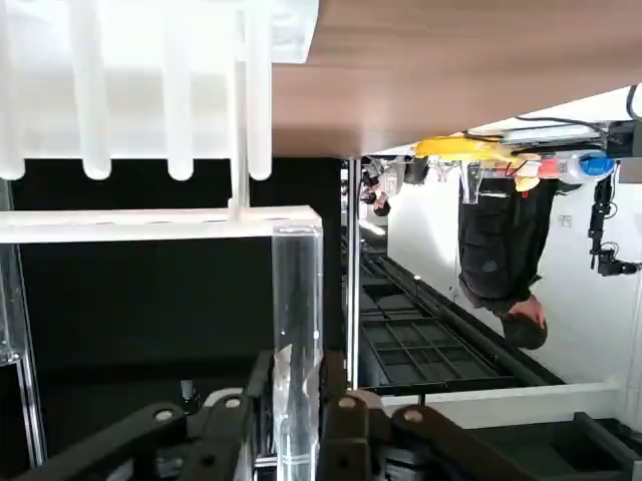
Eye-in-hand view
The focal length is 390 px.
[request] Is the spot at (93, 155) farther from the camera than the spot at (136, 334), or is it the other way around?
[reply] the spot at (136, 334)
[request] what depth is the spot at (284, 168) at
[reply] around 1367 millimetres
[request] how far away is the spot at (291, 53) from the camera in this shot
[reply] around 197 millimetres
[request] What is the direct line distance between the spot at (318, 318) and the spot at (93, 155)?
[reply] around 96 millimetres
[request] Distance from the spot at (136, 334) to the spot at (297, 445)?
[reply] around 1419 millimetres
